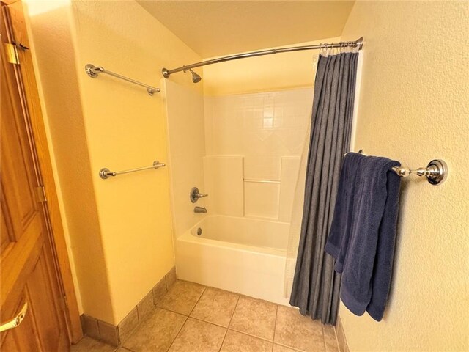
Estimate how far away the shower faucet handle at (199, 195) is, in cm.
211.5
